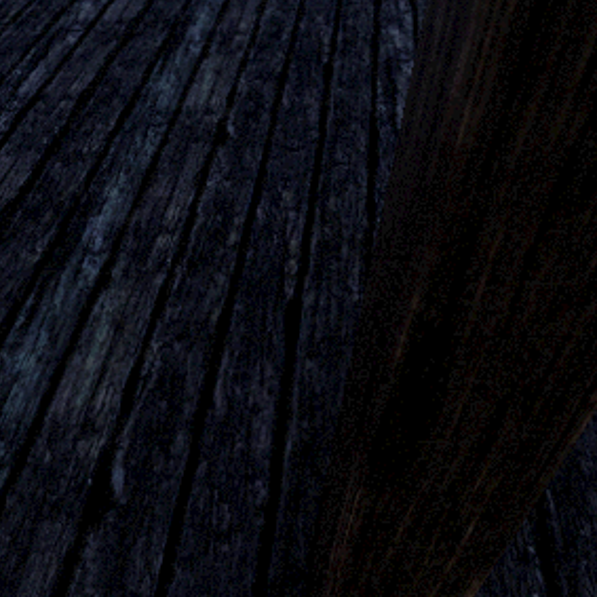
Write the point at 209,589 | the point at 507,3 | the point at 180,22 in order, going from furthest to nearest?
the point at 180,22, the point at 209,589, the point at 507,3

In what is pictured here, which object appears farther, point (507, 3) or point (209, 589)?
point (209, 589)

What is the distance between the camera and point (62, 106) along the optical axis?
134 inches

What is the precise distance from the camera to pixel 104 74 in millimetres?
3690

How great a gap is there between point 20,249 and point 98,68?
1596 mm

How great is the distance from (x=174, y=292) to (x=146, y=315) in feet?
0.50

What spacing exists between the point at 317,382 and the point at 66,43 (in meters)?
2.87

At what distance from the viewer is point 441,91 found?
0.62 m

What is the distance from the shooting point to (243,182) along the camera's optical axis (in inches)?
120

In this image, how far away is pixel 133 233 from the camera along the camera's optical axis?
2719 millimetres

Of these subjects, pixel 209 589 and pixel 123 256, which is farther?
pixel 123 256

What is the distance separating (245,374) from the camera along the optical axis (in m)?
2.24

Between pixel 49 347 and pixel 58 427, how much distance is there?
0.34 m

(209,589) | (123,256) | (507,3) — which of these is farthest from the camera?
(123,256)

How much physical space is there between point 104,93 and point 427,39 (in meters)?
3.11

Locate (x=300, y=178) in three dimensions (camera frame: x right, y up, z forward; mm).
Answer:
(-10, 546, 3100)

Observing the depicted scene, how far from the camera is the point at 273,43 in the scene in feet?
13.5

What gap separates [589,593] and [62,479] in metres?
1.46

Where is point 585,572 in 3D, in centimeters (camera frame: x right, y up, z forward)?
(75, -73, 186)

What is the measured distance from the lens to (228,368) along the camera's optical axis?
88.6 inches

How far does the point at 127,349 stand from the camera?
227 cm

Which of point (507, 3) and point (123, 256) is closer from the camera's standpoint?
point (507, 3)

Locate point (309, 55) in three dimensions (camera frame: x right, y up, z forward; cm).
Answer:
(4, 143, 403)
